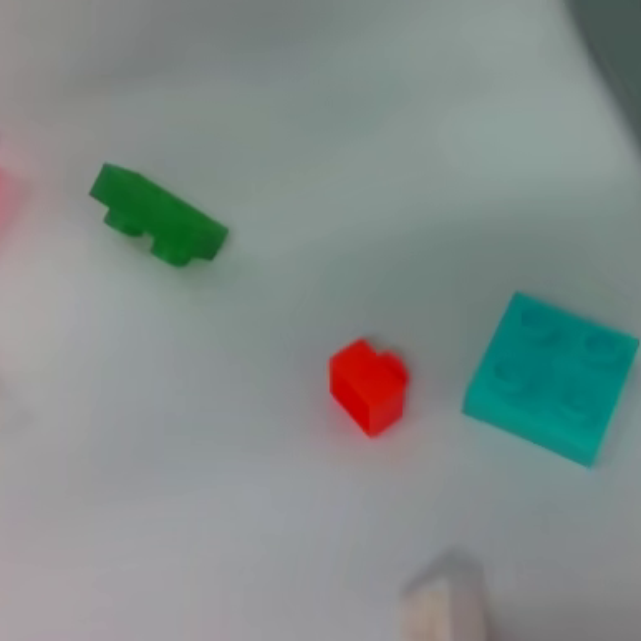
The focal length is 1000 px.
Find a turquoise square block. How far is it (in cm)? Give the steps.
Position in the image: (550, 376)
Endpoints: (486, 352), (617, 404)
Size in the image = √((617 − 486)² + (404 − 352)²) = 141 px
Real size ≈ 3.1 cm
Depth = focal length × real size ÷ size in the image = 1000 × 3.1 ÷ 141 = 22.0 cm
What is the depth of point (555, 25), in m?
0.31
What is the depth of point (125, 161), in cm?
27.5
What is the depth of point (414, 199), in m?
0.27
